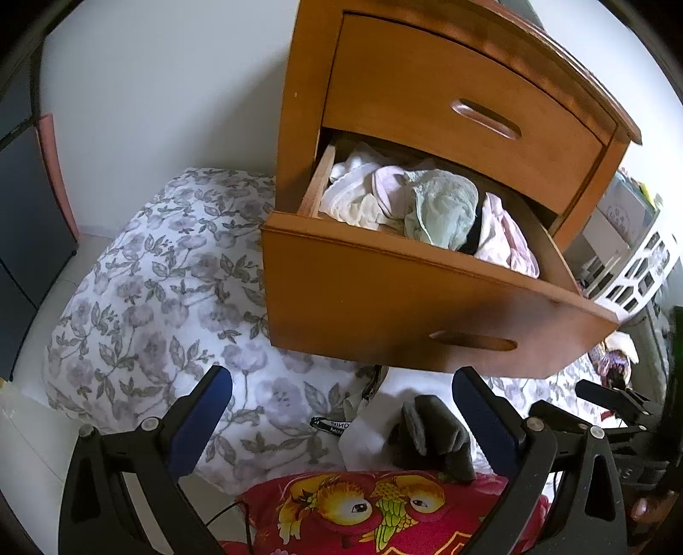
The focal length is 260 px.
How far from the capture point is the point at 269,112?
1.724 feet

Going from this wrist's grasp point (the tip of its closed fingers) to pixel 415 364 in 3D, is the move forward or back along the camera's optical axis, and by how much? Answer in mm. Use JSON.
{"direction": "forward", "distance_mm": 109}

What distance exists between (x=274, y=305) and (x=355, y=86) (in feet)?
0.764

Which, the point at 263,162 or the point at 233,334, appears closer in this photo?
the point at 233,334

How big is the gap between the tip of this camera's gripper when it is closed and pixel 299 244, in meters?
0.066

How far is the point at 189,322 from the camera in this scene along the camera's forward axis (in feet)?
1.157

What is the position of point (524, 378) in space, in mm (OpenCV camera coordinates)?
(231, 109, 258)

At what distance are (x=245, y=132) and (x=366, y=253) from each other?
0.639m

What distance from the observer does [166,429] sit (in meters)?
0.062

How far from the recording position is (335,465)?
274 mm

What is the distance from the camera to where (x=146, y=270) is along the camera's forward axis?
0.391m

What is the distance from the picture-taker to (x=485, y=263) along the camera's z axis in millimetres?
153

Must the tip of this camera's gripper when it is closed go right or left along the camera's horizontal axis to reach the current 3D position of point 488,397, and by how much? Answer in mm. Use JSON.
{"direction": "right", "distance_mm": 54}

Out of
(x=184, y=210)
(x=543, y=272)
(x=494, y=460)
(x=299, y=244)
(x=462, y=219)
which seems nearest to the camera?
(x=494, y=460)

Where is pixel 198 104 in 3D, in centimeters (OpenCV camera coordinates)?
(-38.1, -49.9, 49.1)

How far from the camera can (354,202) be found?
291mm

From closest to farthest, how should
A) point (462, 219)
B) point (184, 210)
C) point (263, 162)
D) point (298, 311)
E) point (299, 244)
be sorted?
point (299, 244), point (298, 311), point (462, 219), point (184, 210), point (263, 162)

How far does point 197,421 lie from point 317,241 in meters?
0.105

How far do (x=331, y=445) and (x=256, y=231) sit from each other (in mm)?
406

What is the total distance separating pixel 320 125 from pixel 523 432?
1.018ft

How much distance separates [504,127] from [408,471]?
393mm

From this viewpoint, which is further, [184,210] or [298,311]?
[184,210]

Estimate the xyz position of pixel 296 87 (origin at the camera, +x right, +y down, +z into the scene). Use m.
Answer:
(-0.047, -0.214, 0.211)

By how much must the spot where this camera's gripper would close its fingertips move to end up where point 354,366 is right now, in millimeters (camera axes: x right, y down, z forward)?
(19, 71, 234)

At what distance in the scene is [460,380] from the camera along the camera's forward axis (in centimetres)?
10.0

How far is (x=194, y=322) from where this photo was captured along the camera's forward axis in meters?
0.354

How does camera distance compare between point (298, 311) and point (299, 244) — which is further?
point (298, 311)
